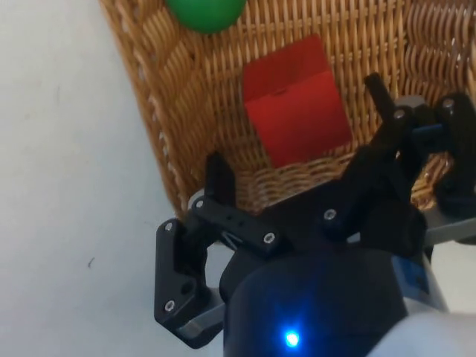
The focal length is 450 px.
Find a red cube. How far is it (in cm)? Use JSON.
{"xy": [296, 101], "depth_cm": 24.2}
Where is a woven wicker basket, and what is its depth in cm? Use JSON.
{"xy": [156, 126], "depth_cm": 25.9}
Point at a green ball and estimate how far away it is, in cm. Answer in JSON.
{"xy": [206, 11], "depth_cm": 22.8}
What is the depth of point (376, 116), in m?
0.314
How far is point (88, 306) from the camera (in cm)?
46.6
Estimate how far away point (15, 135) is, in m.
0.333
